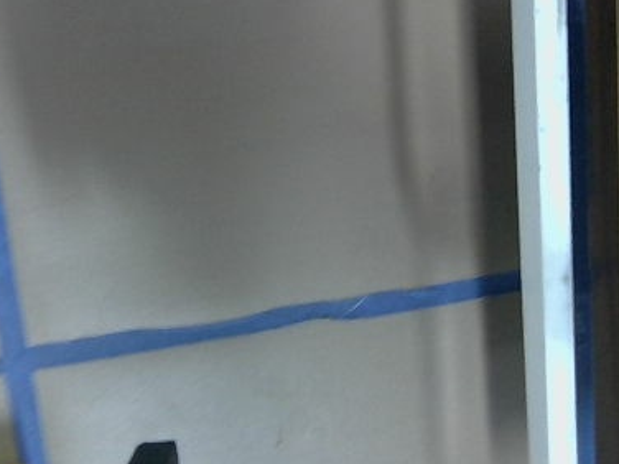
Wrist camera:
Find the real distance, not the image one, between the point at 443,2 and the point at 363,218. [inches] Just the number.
3.7
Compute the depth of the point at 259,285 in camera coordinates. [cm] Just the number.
31.5
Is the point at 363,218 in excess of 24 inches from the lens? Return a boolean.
False
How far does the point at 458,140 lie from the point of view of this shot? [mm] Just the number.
315
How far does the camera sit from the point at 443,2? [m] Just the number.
0.300
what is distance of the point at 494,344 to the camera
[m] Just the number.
0.342
